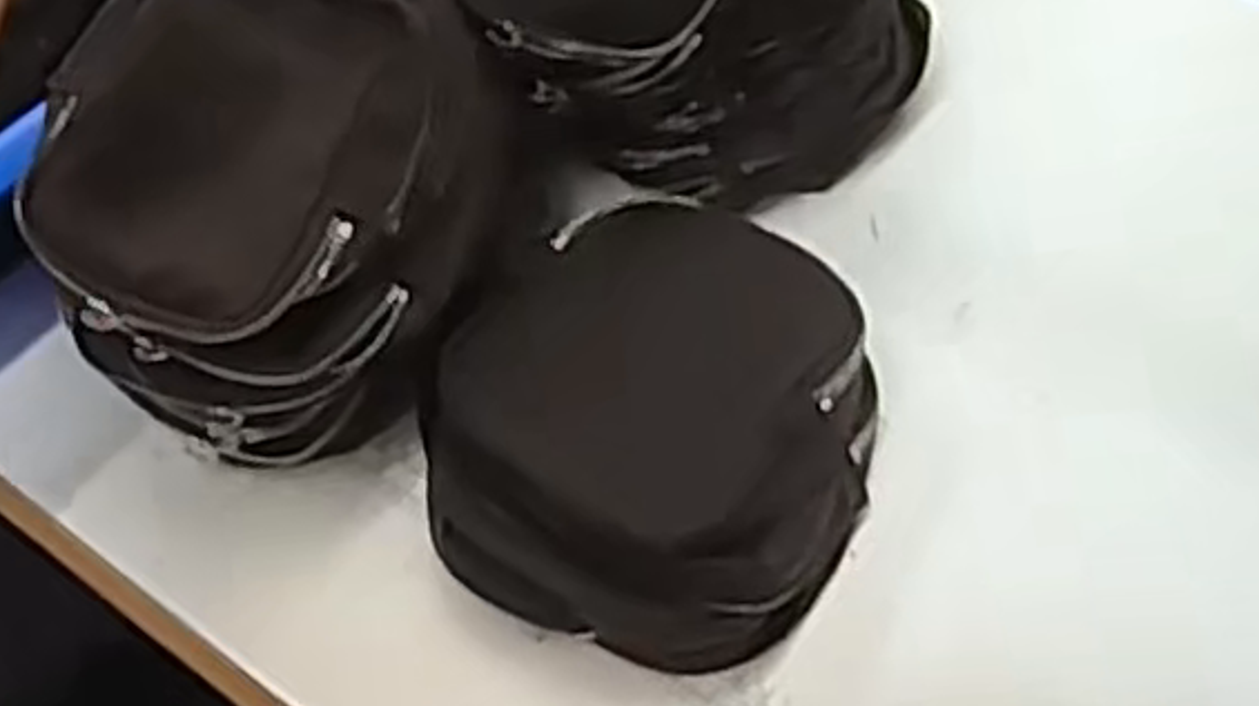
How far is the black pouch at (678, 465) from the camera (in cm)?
53.2
